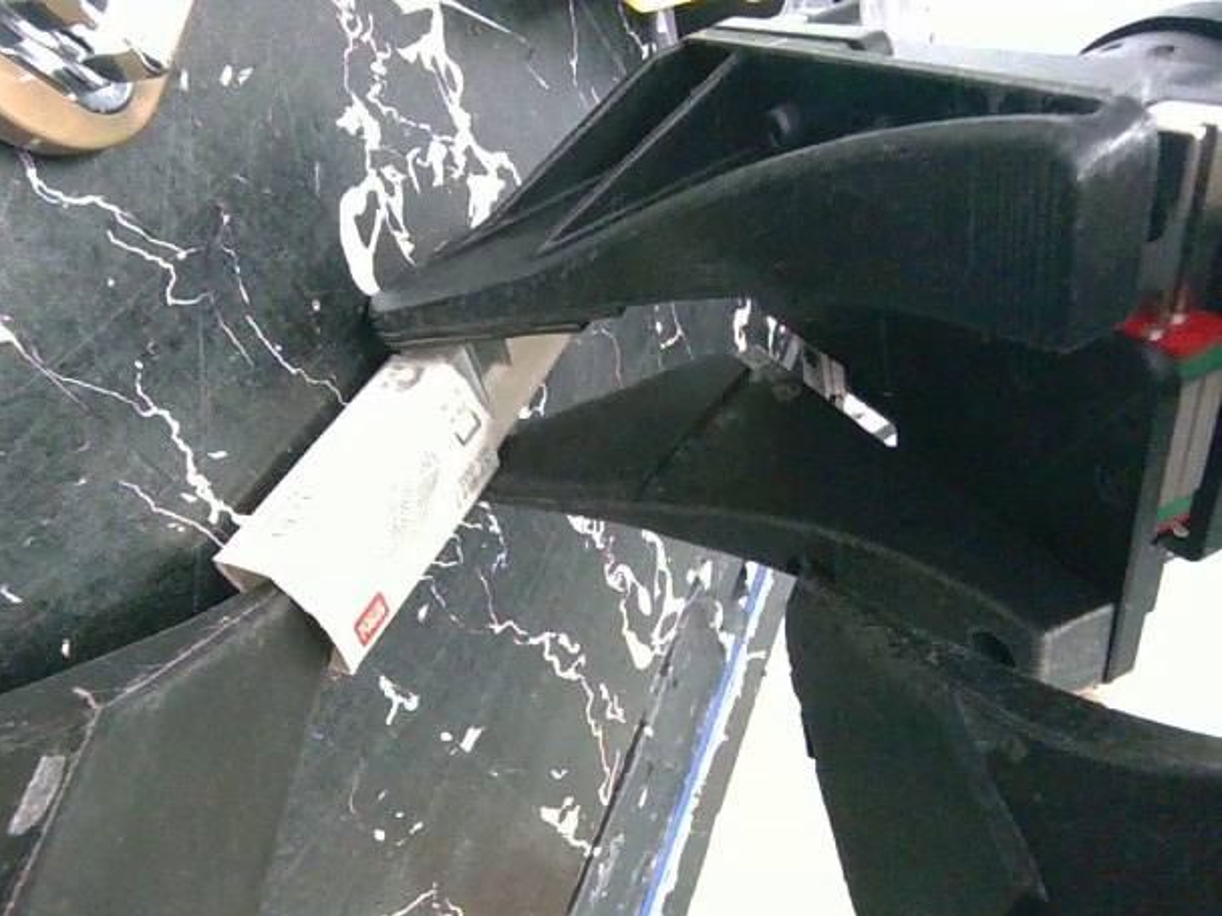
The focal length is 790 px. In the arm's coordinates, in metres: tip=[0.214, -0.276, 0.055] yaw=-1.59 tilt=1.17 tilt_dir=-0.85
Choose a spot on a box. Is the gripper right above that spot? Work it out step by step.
Box: at (367, 506)
Where the gripper would land: (553, 588)
Gap right in the image: about -0.023 m
Gap up in the image: about 0.018 m
Image right, in the arm's axes = (cos(yaw), sin(yaw)) = (cos(-1.59), sin(-1.59)) = (-0.019, -1.000)
Image up, in the arm's axes = (-sin(yaw), cos(yaw)) = (1.000, -0.019)
Move = gap right * image right + gap up * image up = -0.023 * (-0.019, -1.000) + 0.018 * (1.000, -0.019) = (0.018, 0.023) m
New position = tip + move = (0.214, -0.276) + (0.018, 0.023) = (0.232, -0.253) m
Length of the move = sqrt(0.018^2 + 0.023^2) = 0.029 m
Lined up (within 0.02 m)? 0.029 >= 0.02, so no
